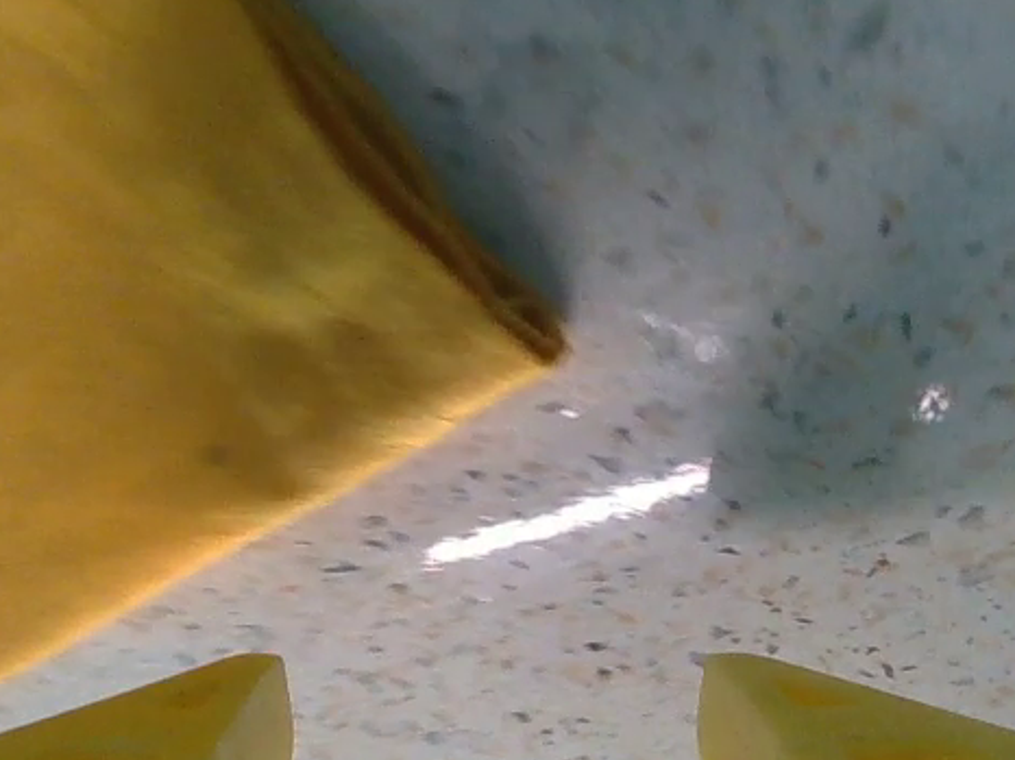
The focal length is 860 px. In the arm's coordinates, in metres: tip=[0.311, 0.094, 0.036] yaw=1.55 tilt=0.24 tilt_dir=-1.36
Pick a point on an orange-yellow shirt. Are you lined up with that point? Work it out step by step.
Orange-yellow shirt: at (40, 240)
Spot straight below the gripper: (534, 549)
Error right in the picture: about -0.061 m
Error up in the picture: about 0.041 m
Picture right, in the arm's axes = (cos(yaw), sin(yaw)) = (cos(1.55), sin(1.55)) = (0.021, 1.000)
Picture up, in the arm's axes = (-sin(yaw), cos(yaw)) = (-1.000, 0.021)
Move = error right * picture right + error up * picture up = -0.061 * (0.021, 1.000) + 0.041 * (-1.000, 0.021) = (-0.042, -0.060) m
Goal = tip + move = (0.311, 0.094) + (-0.042, -0.060) = (0.269, 0.034) m
Length of the move = sqrt((-0.042)^2 + (-0.060)^2) = 0.073 m
Lined up (within 0.02 m)? 0.073 >= 0.02, so no
